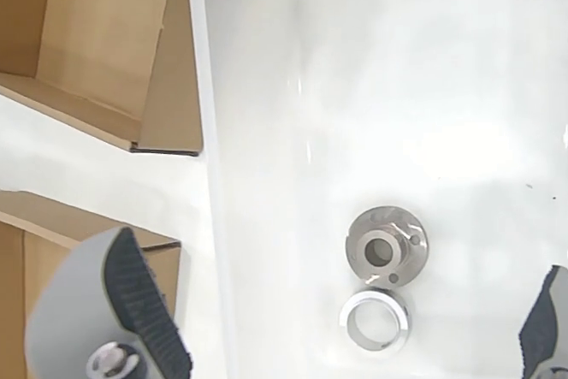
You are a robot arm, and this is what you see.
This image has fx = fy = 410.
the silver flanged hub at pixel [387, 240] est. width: 5.3 centimeters
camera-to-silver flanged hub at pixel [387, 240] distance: 25.6 centimeters
